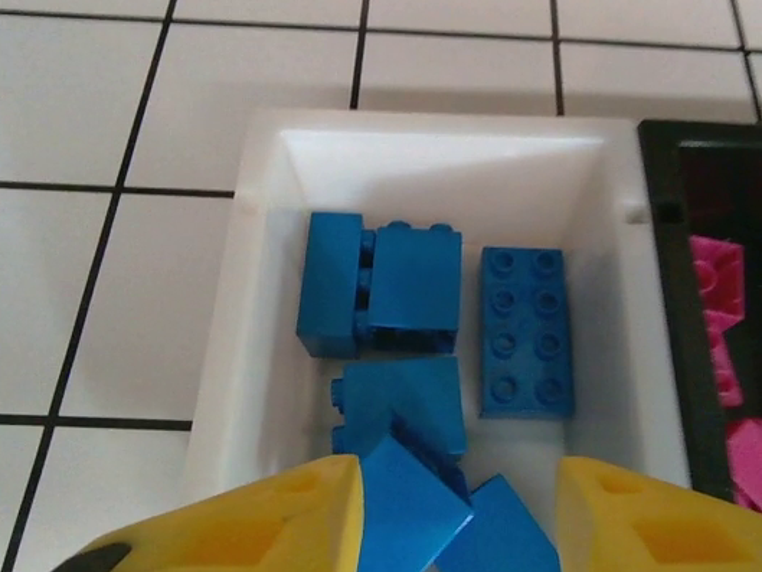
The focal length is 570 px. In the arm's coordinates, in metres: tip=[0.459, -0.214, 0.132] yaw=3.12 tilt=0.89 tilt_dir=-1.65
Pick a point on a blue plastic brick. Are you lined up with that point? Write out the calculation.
Blue plastic brick: at (523, 291)
Where the gripper would land if it went straight down: (437, 503)
Error right in the picture ~ 0.033 m
Error up in the picture ~ 0.077 m
Picture right, in the arm's axes = (cos(yaw), sin(yaw)) = (cos(3.12), sin(3.12)) = (-1.000, 0.022)
Picture up, in the arm's axes = (-sin(yaw), cos(yaw)) = (-0.022, -1.000)
Move = error right * picture right + error up * picture up = 0.033 * (-1.000, 0.022) + 0.077 * (-0.022, -1.000) = (-0.035, -0.076) m
Goal = tip + move = (0.459, -0.214) + (-0.035, -0.076) = (0.424, -0.290) m
Length of the move = sqrt((-0.035)**2 + (-0.076)**2) = 0.084 m
Lined up (within 0.02 m)? 0.084 >= 0.02, so no
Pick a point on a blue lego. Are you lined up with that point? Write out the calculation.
Blue lego: at (414, 392)
Where the gripper would land if it went straight down: (437, 503)
Error right in the picture ~ -0.007 m
Error up in the picture ~ 0.036 m
Picture right, in the arm's axes = (cos(yaw), sin(yaw)) = (cos(3.12), sin(3.12)) = (-1.000, 0.022)
Picture up, in the arm's axes = (-sin(yaw), cos(yaw)) = (-0.022, -1.000)
Move = error right * picture right + error up * picture up = -0.007 * (-1.000, 0.022) + 0.036 * (-0.022, -1.000) = (0.006, -0.036) m
Goal = tip + move = (0.459, -0.214) + (0.006, -0.036) = (0.465, -0.250) m
Length of the move = sqrt(0.006**2 + (-0.036)**2) = 0.036 m
Lined up (within 0.02 m)? 0.036 >= 0.02, so no
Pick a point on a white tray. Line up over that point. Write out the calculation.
White tray: at (513, 180)
Where the gripper would land if it went straight down: (437, 503)
Error right in the picture ~ 0.025 m
Error up in the picture ~ 0.102 m
Picture right, in the arm's axes = (cos(yaw), sin(yaw)) = (cos(3.12), sin(3.12)) = (-1.000, 0.022)
Picture up, in the arm's axes = (-sin(yaw), cos(yaw)) = (-0.022, -1.000)
Move = error right * picture right + error up * picture up = 0.025 * (-1.000, 0.022) + 0.102 * (-0.022, -1.000) = (-0.027, -0.101) m
Goal = tip + move = (0.459, -0.214) + (-0.027, -0.101) = (0.432, -0.315) m
Length of the move = sqrt((-0.027)**2 + (-0.101)**2) = 0.105 m
Lined up to begin with (within 0.02 m)? 0.105 >= 0.02, so no
